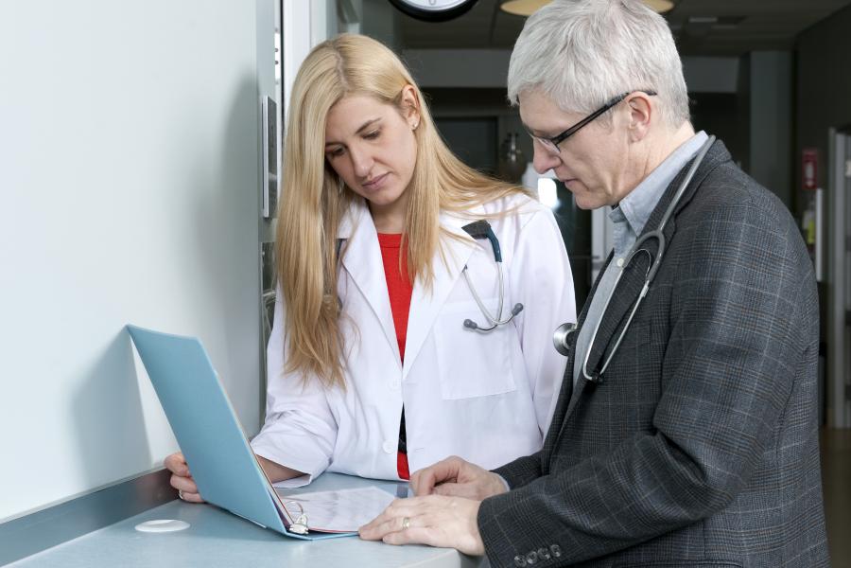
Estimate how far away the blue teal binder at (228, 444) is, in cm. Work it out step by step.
Opposite edges: (126, 328), (373, 518)
Actual size: about 41.6 cm
Size in pixels = sqrt((373 - 126)^2 + (518 - 328)^2) = 312 px
Focal length: about 970 px
Depth = focal length * actual size / size in pixels = 970 * 41.6 / 312 = 129.3 cm
